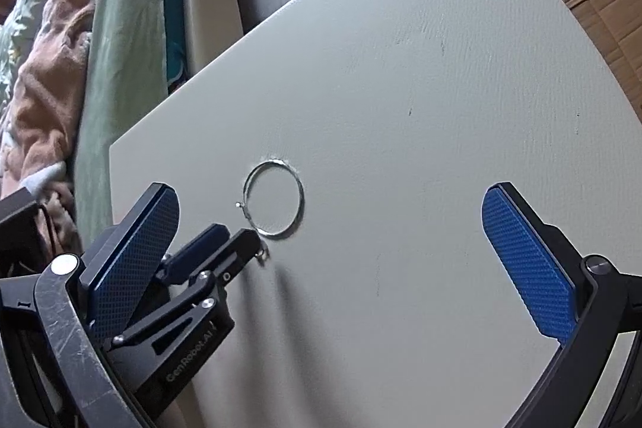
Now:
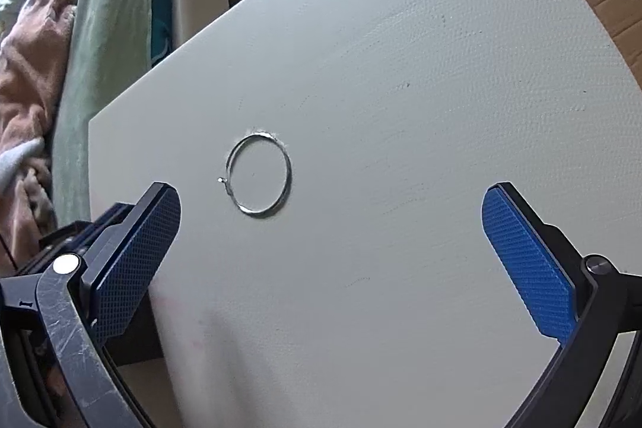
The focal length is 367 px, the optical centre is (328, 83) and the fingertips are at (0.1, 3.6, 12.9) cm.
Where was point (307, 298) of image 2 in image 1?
[323, 312]
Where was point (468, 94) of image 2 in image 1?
[469, 116]
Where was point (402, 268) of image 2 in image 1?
[411, 281]
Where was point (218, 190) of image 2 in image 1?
[236, 213]
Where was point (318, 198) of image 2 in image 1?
[332, 219]
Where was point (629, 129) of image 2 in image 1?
[620, 144]
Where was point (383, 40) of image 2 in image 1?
[386, 66]
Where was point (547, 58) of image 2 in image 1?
[542, 80]
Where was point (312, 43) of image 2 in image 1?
[320, 71]
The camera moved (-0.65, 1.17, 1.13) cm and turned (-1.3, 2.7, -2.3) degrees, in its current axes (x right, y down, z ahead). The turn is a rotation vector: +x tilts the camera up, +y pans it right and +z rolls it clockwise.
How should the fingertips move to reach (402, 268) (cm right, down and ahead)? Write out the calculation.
Match in image 1: (411, 281)
Lens distortion: too large to triangulate
Depth ≈ 15.9 cm
Right of the camera ≈ 3.6 cm
Down from the camera ≈ 9.0 cm
Offset = (right, down, depth) - fingertips = (3.6, 9.0, 15.9) - (0.1, 3.6, 12.9) = (3.5, 5.4, 3.0) cm
Between the fingers? no
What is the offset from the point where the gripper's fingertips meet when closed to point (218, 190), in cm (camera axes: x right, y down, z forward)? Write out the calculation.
Match in image 1: (236, 213)
Lens distortion: too large to triangulate
Depth ≈ 23.0 cm
Right of the camera ≈ -7.3 cm
Down from the camera ≈ 7.2 cm
Offset = (right, down, depth) - fingertips = (-7.3, 7.2, 23.0) - (0.1, 3.6, 12.9) = (-7.4, 3.6, 10.1) cm
Between the fingers? no
